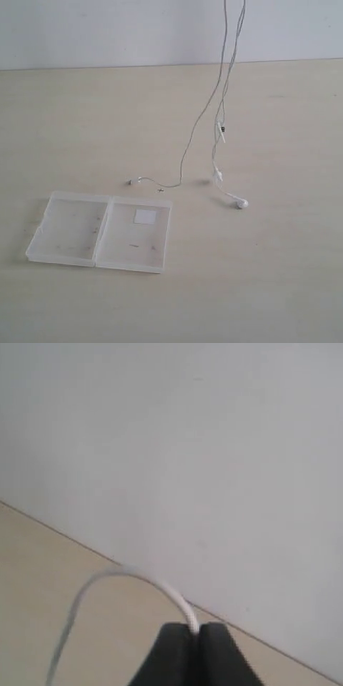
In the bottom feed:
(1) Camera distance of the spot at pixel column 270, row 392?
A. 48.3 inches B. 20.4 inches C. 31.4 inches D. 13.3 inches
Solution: B.
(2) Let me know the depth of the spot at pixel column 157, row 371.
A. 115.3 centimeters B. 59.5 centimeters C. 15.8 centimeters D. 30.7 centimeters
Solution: B.
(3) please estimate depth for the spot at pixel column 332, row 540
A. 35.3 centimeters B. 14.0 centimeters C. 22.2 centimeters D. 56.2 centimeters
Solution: D.
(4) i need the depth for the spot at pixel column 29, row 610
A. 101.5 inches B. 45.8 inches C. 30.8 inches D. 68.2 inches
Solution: C.
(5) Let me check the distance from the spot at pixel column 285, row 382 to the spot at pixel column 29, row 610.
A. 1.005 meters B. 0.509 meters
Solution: B.
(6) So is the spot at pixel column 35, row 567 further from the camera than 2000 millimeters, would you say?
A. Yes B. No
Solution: B.
